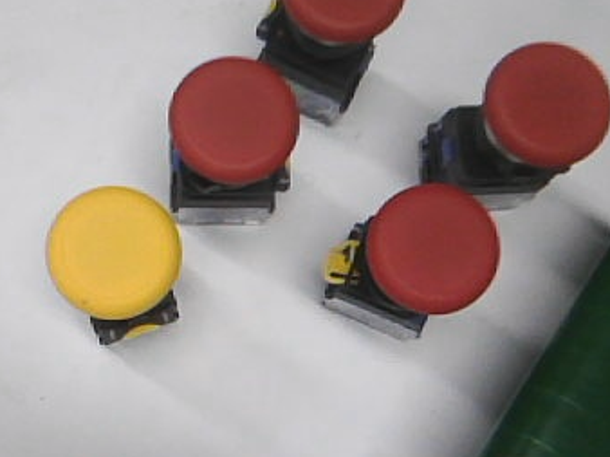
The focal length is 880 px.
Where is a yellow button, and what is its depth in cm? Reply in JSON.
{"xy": [114, 241], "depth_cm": 24.8}
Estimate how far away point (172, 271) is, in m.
0.250
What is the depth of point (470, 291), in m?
0.252
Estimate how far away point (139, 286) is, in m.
0.247
